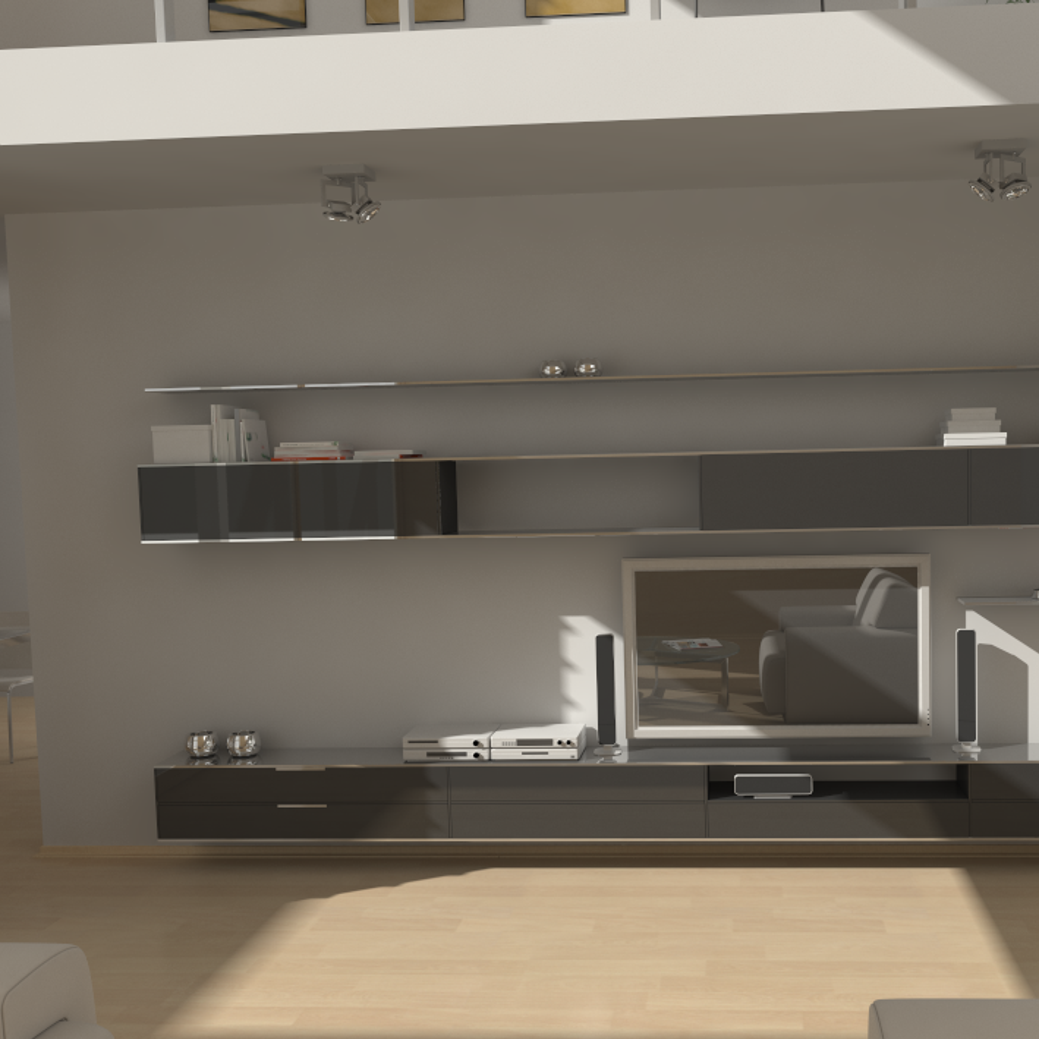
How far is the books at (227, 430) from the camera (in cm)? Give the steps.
Edge pixels: (223, 405), (228, 463)
Actual size ≈ 23.6 cm
Size in pixels = √((228 − 223)² + (463 − 405)²) = 58 px
Focal length ≈ 1300 px
Distance = focal length × actual size / size in pixels = 1300 × 23.6 / 58 = 529.0 cm
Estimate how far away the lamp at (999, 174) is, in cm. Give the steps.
Edge pixels: (968, 182), (1028, 182)
Actual size ≈ 20.7 cm
Size in pixels = 1028 − 968 = 60 px
Distance = focal length × actual size / size in pixels = 1300 × 20.7 / 60 = 448.5 cm
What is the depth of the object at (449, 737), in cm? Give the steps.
Edge pixels: (403, 736), (491, 736)
Actual size ≈ 35.4 cm
Size in pixels = 491 − 403 = 88 px
Distance = focal length × actual size / size in pixels = 1300 × 35.4 / 88 = 523.0 cm
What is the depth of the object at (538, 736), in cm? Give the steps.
Edge pixels: (491, 738), (585, 738)
Actual size ≈ 37.9 cm
Size in pixels = 585 − 491 = 94 px
Distance = focal length × actual size / size in pixels = 1300 × 37.9 / 94 = 524.1 cm
